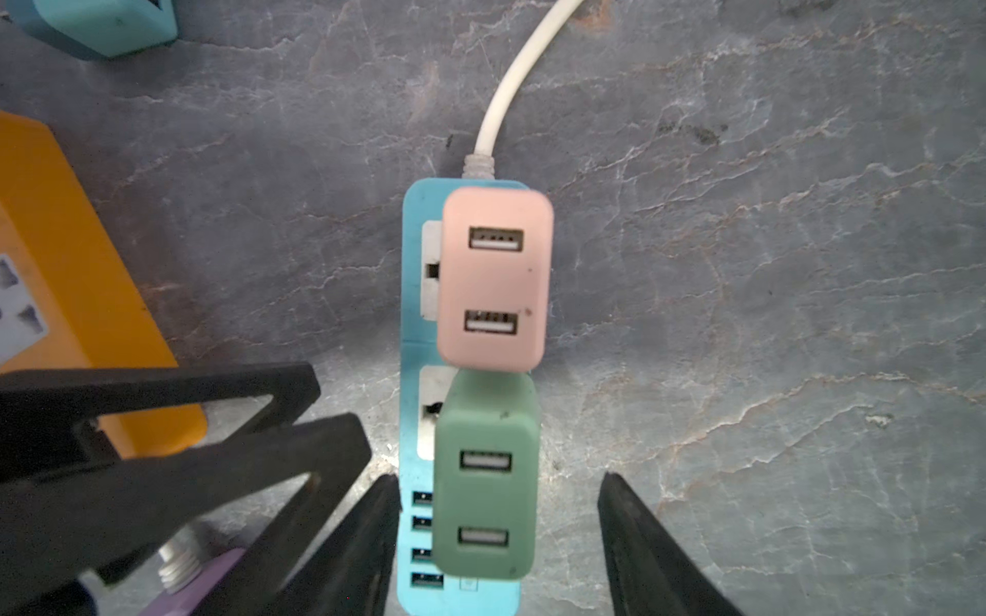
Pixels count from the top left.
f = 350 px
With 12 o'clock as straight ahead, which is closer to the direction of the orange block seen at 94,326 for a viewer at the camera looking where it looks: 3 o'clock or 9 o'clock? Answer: 9 o'clock
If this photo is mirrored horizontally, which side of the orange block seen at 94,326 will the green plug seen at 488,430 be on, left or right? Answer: left
